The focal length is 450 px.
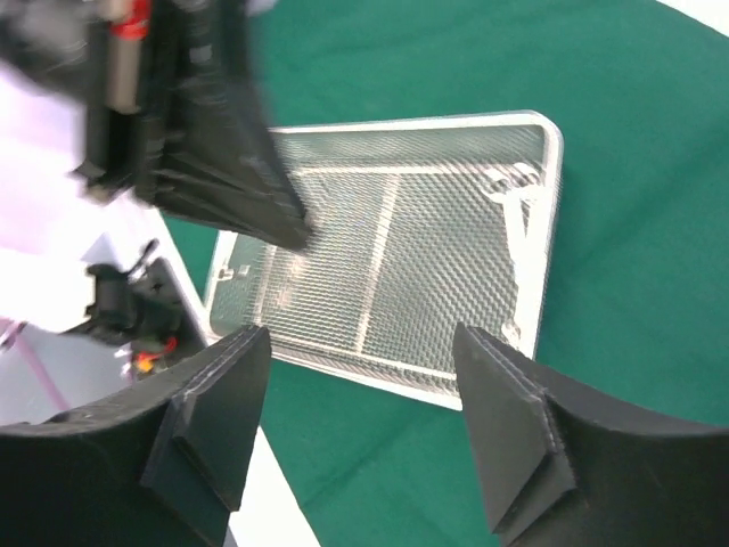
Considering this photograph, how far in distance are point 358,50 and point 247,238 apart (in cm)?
28.2

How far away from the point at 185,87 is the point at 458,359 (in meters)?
0.143

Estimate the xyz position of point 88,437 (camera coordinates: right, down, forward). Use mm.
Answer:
(-33, 20, 54)

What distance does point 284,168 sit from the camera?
21.5 cm

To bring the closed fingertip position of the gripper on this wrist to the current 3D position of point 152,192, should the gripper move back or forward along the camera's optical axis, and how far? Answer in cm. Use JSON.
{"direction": "forward", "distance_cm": 5.4}

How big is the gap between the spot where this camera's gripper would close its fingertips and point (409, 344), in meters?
0.311

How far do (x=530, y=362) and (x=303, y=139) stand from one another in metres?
0.459

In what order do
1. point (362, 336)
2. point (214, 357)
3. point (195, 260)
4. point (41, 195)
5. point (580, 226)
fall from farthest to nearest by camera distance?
point (41, 195) > point (195, 260) > point (362, 336) > point (580, 226) > point (214, 357)

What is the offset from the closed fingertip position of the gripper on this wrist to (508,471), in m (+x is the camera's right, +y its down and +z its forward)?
(0.034, 0.024, -0.054)

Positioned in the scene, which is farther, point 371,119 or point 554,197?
point 371,119

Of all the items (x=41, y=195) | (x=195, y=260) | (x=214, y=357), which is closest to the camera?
(x=214, y=357)

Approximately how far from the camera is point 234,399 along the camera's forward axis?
0.110 m

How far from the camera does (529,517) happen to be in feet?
0.276

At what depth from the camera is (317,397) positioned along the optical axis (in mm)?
490

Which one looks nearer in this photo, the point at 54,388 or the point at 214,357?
the point at 214,357

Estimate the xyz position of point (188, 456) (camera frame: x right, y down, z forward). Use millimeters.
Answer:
(-32, 34, 83)

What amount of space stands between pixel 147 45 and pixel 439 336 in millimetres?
352

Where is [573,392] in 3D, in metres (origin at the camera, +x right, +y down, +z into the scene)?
(0.041, 0.023, 0.085)

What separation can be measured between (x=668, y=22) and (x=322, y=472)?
1.785 feet

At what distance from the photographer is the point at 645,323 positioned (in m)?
0.361

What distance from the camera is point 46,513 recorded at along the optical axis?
0.051 meters

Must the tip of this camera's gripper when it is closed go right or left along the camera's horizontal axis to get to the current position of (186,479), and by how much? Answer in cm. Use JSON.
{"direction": "left", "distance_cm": 2.9}

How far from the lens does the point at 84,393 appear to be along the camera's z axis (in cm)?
68.5

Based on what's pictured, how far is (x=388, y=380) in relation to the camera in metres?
0.408

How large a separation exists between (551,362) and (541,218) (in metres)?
0.129

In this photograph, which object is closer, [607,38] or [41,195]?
[607,38]

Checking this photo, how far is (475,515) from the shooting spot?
38.8 cm
